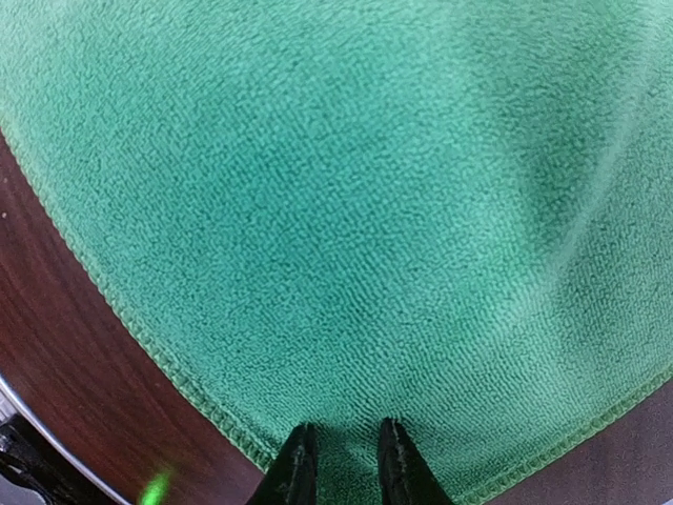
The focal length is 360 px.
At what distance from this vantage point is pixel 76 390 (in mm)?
103

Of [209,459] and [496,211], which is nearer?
[496,211]

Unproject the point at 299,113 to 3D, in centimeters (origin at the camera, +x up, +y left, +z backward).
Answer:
(2.6, 0.8, -6.5)

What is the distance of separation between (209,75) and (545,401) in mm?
118

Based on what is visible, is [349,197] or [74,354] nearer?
[349,197]

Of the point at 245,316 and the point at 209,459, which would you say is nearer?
the point at 245,316

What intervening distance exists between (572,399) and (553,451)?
0.083 ft

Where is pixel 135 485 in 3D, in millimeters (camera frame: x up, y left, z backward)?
(-116, 102, -128)

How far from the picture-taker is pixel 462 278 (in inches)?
2.93

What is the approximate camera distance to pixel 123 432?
10.9 cm

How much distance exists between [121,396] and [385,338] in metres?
0.093

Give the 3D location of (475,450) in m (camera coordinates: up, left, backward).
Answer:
(-0.061, -0.041, -0.092)

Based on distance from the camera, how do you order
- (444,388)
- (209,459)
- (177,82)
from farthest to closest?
(209,459) → (444,388) → (177,82)

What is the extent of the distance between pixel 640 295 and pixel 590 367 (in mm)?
25

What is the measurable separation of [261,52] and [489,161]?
0.050 meters

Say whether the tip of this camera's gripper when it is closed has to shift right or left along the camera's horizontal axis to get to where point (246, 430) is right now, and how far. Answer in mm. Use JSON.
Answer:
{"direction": "left", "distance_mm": 30}

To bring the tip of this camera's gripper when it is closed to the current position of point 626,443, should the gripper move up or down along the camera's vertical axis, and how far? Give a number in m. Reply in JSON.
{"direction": "down", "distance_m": 0.020}

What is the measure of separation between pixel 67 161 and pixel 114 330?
0.162 ft

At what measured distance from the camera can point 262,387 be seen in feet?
0.287

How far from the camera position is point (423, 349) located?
8.1cm

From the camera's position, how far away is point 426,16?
5.5 centimetres

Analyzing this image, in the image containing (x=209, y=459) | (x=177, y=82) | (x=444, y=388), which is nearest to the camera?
(x=177, y=82)

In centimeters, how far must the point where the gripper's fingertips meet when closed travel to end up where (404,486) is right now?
3.2

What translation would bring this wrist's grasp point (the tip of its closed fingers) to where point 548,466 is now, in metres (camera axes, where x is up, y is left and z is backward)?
(-0.024, -0.073, -0.005)

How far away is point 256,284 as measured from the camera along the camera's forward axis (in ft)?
0.255

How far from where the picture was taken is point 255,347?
0.273 ft

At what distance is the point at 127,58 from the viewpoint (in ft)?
0.199
